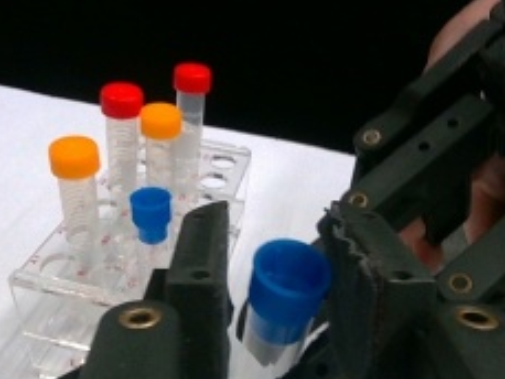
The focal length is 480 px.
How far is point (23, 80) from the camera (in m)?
1.12
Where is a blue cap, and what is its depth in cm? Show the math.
Pixel: (287, 280)
Opposite edges: (289, 243), (289, 342)
Size in the image = 342 − 243 = 99 px
Actual size ≈ 2.1 cm
Depth = focal length × actual size ÷ size in the image = 480 × 2.1 ÷ 99 = 10.2 cm
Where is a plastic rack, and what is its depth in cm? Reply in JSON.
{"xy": [131, 283], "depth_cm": 21.7}
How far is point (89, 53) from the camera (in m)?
1.01
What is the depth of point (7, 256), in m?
0.32
